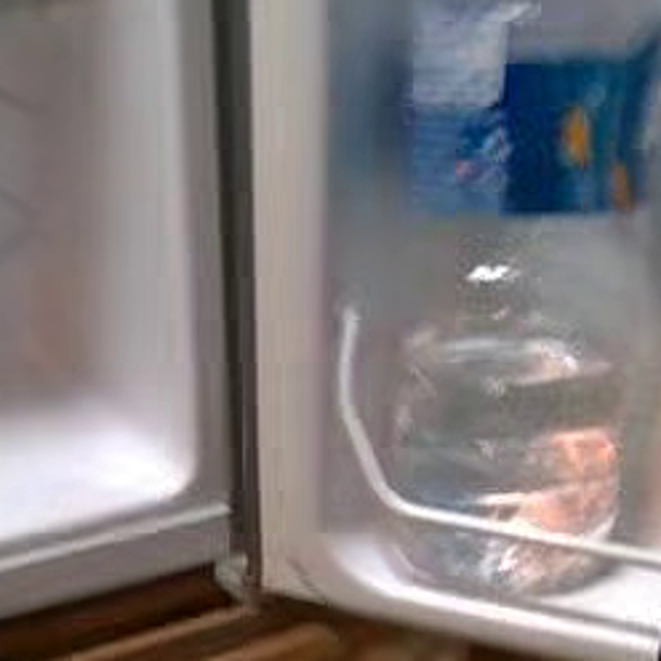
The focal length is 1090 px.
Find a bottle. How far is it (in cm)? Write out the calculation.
Position in the image: (537, 17)
Endpoints: (412, 185), (644, 197)
Size in the image = sqrt((644 - 412)**2 + (197 - 185)**2) = 232 px
Physical size ~ 5.4 cm
Distance = focal length * physical size / size in the image = 1090 * 5.4 / 232 = 25.4 cm
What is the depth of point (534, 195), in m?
0.25
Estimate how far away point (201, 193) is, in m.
0.37
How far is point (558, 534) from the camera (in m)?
0.29
